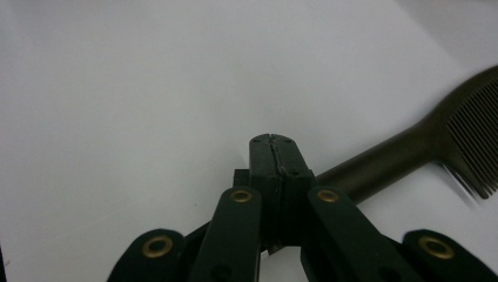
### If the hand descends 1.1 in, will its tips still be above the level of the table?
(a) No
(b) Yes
a

